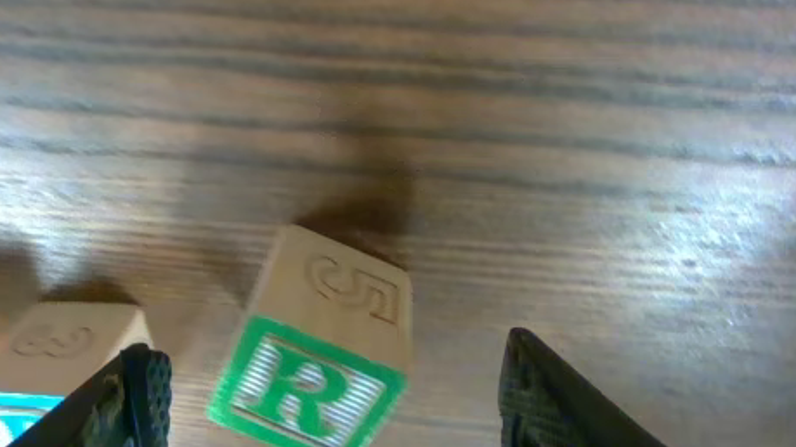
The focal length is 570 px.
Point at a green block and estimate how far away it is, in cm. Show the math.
Pixel: (304, 397)
Edges: (229, 364), (379, 427)
Size in the image = √((379 - 229)² + (427 - 364)²) = 163 px
True size ≈ 3.0 cm
Depth = focal length × true size / size in the image = 570 × 3.0 / 163 = 10.5 cm
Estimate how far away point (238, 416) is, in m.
0.11
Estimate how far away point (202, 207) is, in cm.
12.6
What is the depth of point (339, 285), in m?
0.11
